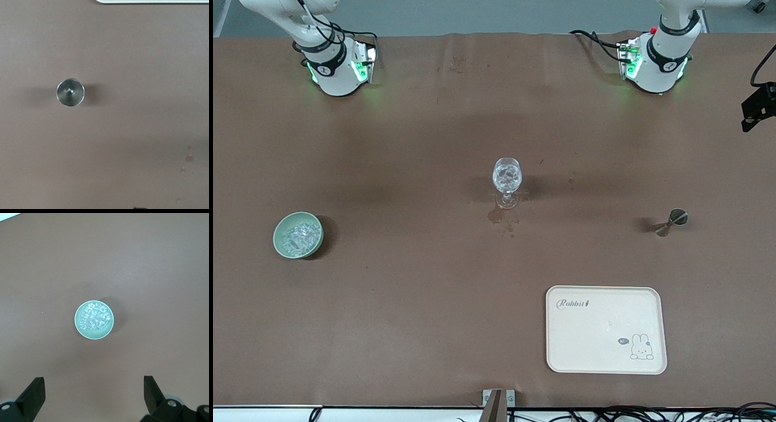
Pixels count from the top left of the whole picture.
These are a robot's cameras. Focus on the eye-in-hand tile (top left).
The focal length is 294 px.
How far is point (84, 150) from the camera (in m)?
0.63
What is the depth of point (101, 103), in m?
0.61
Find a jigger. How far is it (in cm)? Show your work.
Position in the image: (70, 92)
Edge pixels: (56, 92), (84, 92)
Size in the image = 84 − 56 = 28 px
True size ≈ 5.8 cm
Distance = focal length × true size / size in the image = 294 × 5.8 / 28 = 60.9 cm
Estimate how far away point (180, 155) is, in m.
0.63
